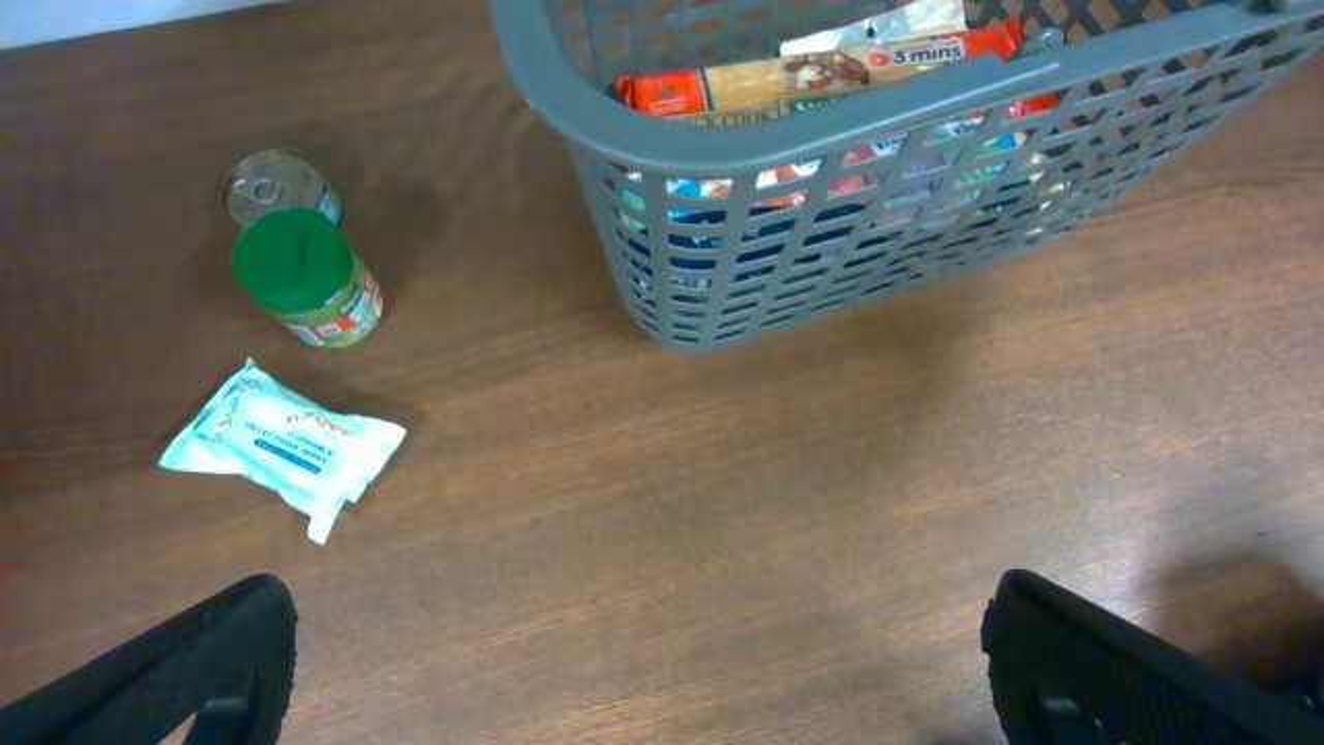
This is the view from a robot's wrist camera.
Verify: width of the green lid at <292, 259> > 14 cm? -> No
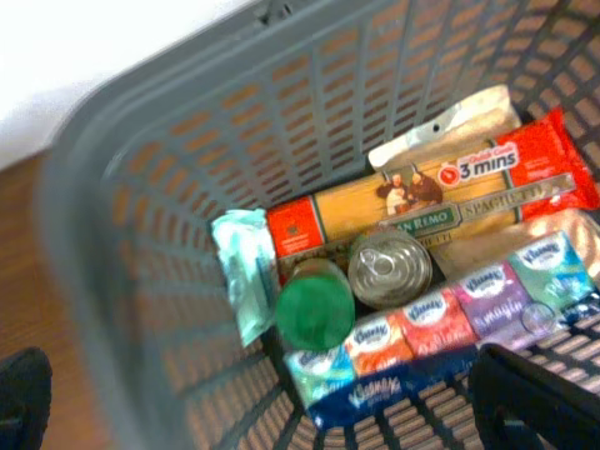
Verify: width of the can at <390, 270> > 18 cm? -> No
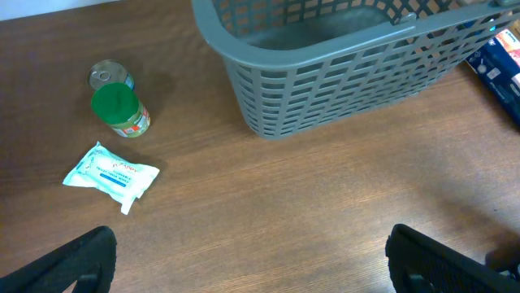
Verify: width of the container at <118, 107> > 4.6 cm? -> Yes
